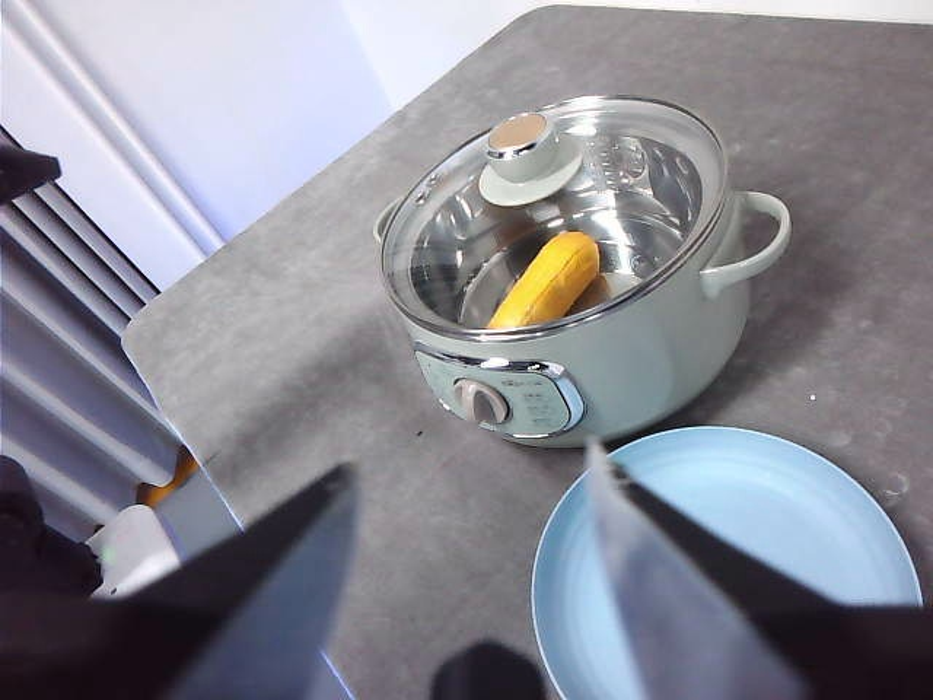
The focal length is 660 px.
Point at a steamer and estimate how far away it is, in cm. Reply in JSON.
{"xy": [640, 352], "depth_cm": 38.7}
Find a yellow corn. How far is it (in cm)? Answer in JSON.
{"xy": [543, 280], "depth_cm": 47.5}
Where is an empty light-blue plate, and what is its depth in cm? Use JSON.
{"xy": [773, 511], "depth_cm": 38.8}
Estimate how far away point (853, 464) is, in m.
0.394
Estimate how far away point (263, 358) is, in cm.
67.5
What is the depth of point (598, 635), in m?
0.379
